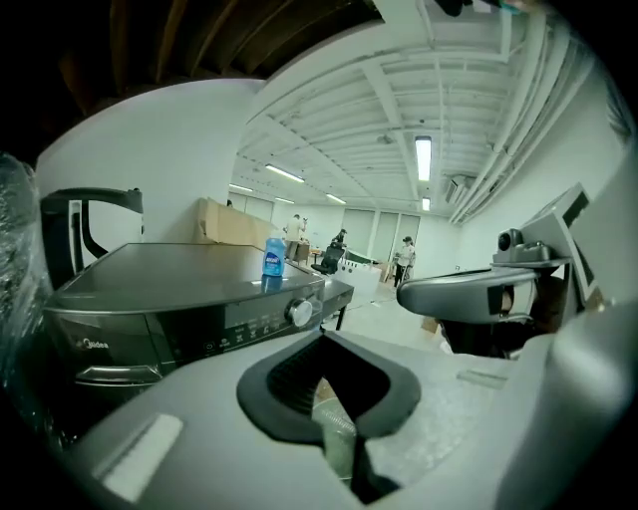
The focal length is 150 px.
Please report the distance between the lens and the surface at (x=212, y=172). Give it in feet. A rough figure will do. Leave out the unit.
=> 4
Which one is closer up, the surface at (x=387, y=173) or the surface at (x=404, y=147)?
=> surface at (x=404, y=147)
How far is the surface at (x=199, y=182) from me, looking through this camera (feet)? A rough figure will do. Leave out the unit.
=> 3
